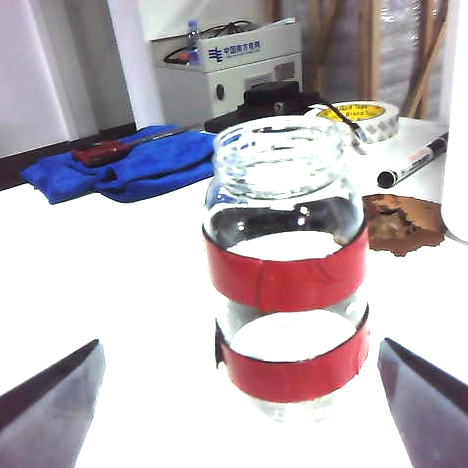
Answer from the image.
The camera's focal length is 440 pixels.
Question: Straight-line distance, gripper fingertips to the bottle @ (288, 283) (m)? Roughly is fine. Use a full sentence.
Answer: From the fingertips, the distance to the bottle @ (288, 283) comes to 0.06m.

